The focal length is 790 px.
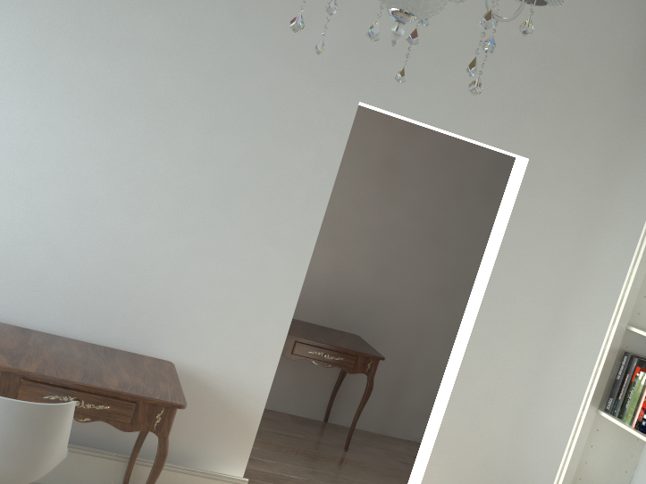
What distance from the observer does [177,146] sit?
3.40 meters

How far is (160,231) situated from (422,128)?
254 centimetres

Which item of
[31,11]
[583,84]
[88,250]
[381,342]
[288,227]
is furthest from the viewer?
[381,342]

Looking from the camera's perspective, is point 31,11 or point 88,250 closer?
point 31,11

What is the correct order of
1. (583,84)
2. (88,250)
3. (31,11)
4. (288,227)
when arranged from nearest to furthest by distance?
(31,11), (88,250), (288,227), (583,84)

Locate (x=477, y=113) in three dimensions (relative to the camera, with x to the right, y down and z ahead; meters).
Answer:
(0.72, -0.60, 3.77)

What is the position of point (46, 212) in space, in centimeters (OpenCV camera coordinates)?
(-117, -12, 329)

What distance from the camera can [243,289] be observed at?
359 centimetres

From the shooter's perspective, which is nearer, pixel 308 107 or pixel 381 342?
pixel 308 107

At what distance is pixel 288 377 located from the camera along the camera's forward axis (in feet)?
17.9

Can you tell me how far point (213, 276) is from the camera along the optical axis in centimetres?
354

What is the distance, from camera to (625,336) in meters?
3.71

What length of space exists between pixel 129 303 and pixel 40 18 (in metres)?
1.25

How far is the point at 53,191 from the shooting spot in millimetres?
3283

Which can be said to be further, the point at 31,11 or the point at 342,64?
the point at 342,64

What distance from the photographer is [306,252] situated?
3642mm

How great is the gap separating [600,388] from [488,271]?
74 cm

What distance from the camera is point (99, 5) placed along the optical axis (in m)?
3.22

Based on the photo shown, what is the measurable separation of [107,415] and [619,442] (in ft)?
7.82

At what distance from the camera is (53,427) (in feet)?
8.02

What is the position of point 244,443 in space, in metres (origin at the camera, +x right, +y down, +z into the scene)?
(-0.37, 0.95, 3.71)

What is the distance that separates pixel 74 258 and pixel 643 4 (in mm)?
2930

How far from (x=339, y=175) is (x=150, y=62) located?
2204 millimetres
